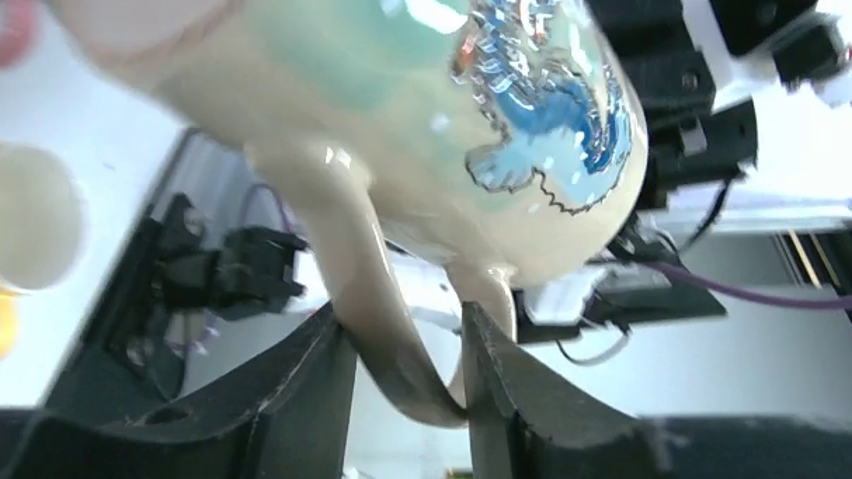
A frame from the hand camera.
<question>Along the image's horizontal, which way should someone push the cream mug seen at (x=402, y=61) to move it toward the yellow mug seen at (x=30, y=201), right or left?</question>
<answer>left</answer>
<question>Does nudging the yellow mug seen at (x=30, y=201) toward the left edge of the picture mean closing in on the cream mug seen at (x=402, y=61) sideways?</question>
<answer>no</answer>
